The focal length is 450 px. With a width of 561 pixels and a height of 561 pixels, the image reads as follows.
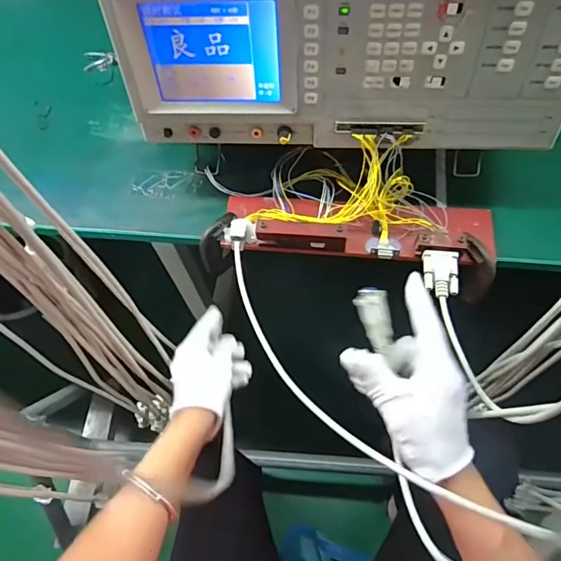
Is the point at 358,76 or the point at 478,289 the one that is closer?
the point at 358,76

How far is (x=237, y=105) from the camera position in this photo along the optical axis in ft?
1.480

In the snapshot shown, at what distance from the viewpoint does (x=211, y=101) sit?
45.1 cm

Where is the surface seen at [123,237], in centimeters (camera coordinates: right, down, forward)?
(-18.7, -5.2, 54.1)

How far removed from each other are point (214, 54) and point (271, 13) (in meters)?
0.066

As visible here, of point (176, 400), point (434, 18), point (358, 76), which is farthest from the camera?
point (176, 400)

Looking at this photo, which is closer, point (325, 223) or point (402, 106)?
point (402, 106)

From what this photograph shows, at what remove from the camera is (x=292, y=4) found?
373 mm

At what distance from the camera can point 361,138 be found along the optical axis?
1.473 ft

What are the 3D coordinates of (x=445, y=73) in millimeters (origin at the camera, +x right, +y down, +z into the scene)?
(147, -185, 405)

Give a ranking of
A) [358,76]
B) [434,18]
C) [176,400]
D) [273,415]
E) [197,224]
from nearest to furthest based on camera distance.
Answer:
1. [434,18]
2. [358,76]
3. [176,400]
4. [197,224]
5. [273,415]

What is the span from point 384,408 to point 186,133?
335mm

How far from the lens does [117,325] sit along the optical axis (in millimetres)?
437

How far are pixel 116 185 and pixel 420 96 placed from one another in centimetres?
36.7

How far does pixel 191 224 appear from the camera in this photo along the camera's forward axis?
528mm

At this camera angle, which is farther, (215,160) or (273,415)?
(273,415)

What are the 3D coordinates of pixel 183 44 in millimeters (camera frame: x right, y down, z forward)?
(-88, -214, 412)

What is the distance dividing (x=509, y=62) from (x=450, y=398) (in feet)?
0.956

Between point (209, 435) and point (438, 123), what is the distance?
38.3 centimetres

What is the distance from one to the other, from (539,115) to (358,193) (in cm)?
18.0

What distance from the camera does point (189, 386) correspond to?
1.558 feet

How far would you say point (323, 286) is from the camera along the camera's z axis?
24.33 inches

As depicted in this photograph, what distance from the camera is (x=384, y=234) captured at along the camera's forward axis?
490 millimetres
